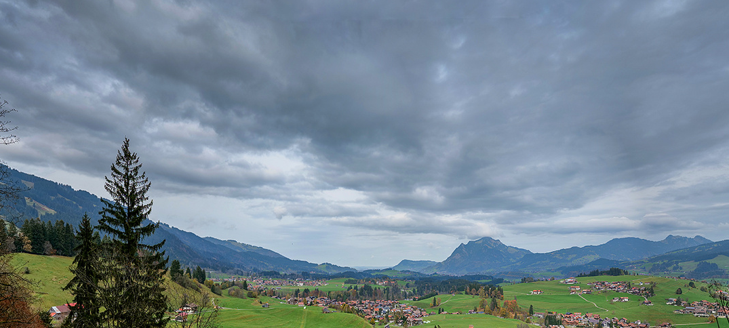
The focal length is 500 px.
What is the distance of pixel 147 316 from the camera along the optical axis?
2234 cm

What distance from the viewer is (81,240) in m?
26.8

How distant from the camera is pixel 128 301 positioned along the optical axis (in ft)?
73.2

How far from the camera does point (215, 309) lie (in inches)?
800

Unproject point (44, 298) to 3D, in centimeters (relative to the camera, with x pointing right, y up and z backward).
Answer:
(-3618, -1656, -6745)

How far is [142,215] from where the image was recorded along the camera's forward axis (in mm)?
25047

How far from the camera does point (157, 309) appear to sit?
22.7 meters

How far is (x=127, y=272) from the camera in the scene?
2287cm

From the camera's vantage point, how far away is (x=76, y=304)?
2760 centimetres

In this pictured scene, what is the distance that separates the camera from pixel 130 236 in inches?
968
